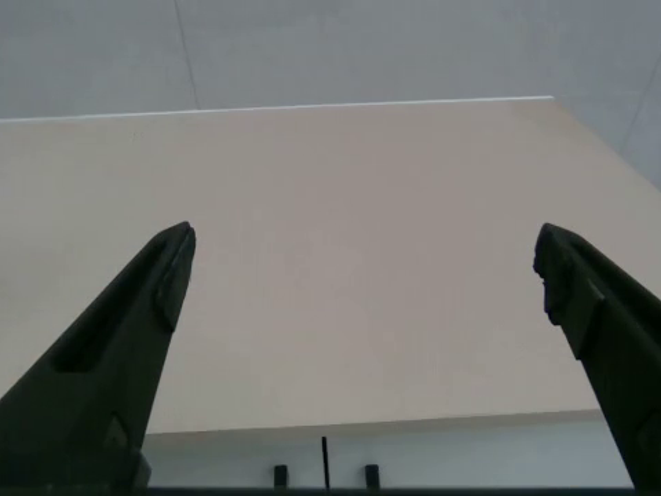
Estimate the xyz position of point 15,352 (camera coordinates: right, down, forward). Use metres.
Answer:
(-0.273, 0.090, 0.393)

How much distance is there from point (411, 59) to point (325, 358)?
0.535 metres

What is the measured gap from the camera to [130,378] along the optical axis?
8.1 cm

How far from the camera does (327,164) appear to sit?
0.582 metres

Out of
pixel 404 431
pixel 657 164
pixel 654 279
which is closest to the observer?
pixel 404 431

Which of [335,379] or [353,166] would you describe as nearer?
[335,379]

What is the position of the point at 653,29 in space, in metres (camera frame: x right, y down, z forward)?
(0.502, -0.339, 0.686)

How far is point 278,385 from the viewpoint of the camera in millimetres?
358

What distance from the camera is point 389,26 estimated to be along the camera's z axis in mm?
680

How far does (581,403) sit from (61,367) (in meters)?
0.362

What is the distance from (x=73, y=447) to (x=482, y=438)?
0.322 metres

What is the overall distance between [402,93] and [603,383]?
0.713 metres

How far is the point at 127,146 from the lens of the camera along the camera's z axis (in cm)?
64.4

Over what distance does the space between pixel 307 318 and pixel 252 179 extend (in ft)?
0.766

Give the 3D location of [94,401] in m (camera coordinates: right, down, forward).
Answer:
(-0.036, 0.023, 0.069)

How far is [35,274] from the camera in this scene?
1.515 feet

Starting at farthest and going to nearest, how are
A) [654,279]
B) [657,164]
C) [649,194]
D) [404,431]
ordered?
[657,164] → [649,194] → [654,279] → [404,431]

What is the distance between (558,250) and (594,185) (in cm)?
49.9

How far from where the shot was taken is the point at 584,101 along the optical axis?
2.501ft

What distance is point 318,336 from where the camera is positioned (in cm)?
38.9

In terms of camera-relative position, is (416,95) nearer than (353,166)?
No

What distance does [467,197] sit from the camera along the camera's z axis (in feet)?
1.704
